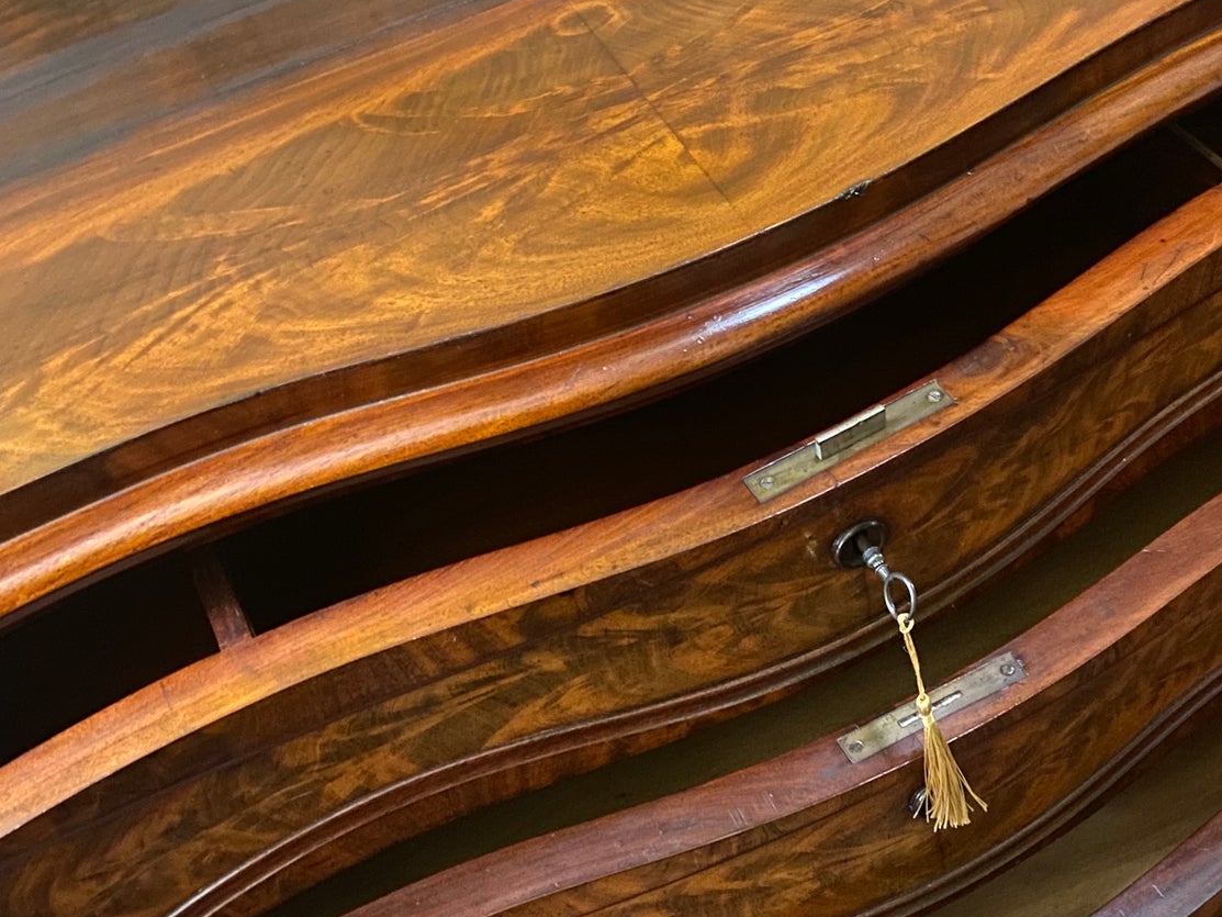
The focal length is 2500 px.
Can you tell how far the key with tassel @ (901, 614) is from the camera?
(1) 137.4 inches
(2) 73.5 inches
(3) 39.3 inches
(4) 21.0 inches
3
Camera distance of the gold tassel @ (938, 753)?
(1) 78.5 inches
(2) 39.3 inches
2
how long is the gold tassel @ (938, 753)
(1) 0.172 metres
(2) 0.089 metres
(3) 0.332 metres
2
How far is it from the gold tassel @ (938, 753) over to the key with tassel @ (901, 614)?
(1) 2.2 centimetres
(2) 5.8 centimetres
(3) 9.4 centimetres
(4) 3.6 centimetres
2
